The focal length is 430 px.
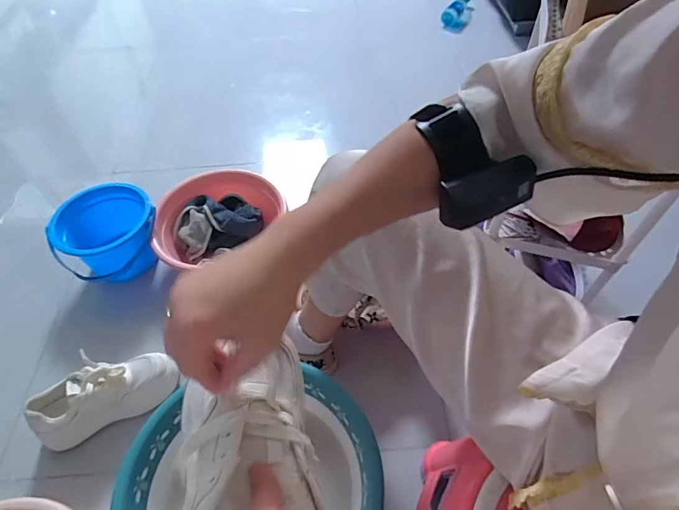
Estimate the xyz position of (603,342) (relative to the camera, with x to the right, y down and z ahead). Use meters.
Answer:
(0.242, 0.080, 0.392)

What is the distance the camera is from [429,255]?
0.449m

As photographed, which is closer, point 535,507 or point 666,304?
point 666,304

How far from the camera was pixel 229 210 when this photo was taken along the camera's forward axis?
102.9cm

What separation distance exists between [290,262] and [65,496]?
735 millimetres

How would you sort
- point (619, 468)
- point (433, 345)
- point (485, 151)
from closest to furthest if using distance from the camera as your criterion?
point (619, 468) → point (485, 151) → point (433, 345)

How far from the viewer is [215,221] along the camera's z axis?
3.319ft

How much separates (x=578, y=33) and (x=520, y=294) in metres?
0.241

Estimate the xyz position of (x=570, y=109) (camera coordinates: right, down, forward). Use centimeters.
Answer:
(14.1, -8.9, 26.1)

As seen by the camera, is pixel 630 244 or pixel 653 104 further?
pixel 630 244

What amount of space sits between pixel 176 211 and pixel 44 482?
592mm

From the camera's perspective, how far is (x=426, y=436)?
76.0cm

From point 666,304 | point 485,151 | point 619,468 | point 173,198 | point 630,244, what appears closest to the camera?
point 619,468

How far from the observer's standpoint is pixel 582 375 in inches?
14.26

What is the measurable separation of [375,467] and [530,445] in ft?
0.955

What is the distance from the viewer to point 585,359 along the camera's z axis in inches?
14.88

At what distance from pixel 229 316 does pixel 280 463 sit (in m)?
0.116

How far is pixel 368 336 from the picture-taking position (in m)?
0.972

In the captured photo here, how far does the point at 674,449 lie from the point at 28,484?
924mm

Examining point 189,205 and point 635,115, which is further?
point 189,205

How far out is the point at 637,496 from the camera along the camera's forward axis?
205 mm

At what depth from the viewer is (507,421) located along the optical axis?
40.1 cm

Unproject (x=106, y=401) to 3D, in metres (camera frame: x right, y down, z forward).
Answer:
(-0.403, 0.254, 0.743)
